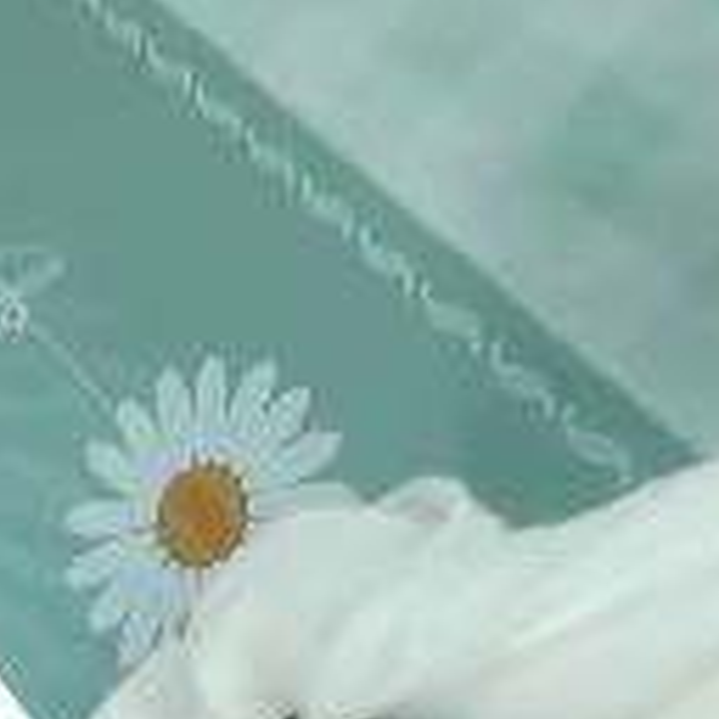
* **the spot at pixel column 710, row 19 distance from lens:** 44.7cm
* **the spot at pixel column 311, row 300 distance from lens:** 48.5cm
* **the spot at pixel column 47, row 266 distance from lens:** 55.0cm
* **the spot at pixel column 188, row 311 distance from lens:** 50.9cm
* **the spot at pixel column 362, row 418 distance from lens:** 45.9cm
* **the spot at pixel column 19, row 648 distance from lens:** 49.2cm
